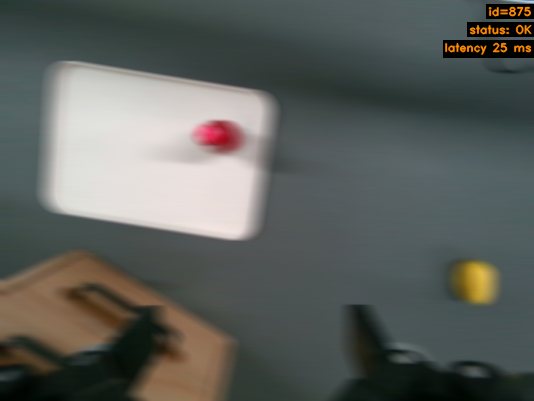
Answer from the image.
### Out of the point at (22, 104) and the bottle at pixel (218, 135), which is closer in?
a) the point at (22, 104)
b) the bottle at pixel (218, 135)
b)

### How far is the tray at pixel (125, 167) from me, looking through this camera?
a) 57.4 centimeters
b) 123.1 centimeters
a)

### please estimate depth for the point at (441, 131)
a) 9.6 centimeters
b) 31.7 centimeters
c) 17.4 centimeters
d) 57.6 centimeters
d)

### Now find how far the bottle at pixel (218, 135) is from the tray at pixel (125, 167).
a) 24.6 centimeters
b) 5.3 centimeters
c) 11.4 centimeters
a)

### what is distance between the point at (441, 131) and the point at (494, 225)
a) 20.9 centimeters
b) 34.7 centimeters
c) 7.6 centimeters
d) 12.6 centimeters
a)

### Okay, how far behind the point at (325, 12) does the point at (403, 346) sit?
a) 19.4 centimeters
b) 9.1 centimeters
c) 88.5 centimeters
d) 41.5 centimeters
b)

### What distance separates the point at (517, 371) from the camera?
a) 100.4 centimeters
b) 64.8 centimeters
b)

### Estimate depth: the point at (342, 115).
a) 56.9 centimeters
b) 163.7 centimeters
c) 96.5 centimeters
a)

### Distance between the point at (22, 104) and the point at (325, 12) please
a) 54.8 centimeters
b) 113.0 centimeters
a)

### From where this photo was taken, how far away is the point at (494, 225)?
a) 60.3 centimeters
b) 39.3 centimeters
a)

